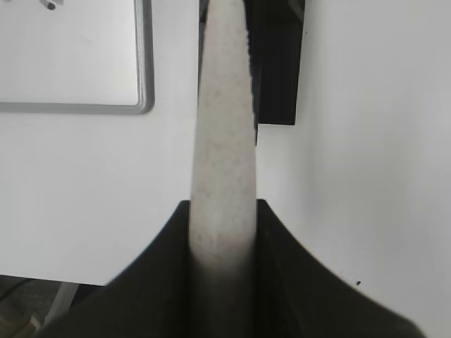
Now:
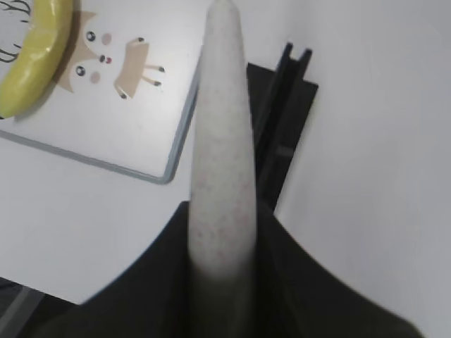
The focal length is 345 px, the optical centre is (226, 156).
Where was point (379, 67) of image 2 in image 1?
out of view
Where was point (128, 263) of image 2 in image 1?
[130, 223]
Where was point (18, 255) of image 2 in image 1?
[0, 244]
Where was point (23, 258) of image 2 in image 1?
[7, 246]
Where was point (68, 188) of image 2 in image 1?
[27, 150]
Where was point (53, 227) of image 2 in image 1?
[28, 201]
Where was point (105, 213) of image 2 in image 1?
[82, 169]
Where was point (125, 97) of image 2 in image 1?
[53, 7]
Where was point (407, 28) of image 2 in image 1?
out of view
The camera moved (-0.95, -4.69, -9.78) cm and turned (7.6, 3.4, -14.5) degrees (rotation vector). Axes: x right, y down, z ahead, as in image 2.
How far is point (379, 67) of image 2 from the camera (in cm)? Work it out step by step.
Match in image 1: out of view, so can't triangulate
Depth by eye ≈ 35.7 cm
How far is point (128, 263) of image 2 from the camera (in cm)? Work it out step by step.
Match in image 1: (130, 223)
Lens distortion: small
Without the rotation = (130, 223) rotated by (-7.6, -3.4, 14.5) degrees = (84, 243)
Disparity in x = 84 − 128 = -44 px
Pixels from centre = 84 − 226 = -142 px
Depth = (focal length × move right − pixels from centre × move ahead) ÷ disparity = (345 × (-0.95) − (-142) × (-9.78)) ÷ (-44) = (-327.75 − 1388.76) ÷ (-44) = -1716.51 ÷ (-44) = 39.0 cm
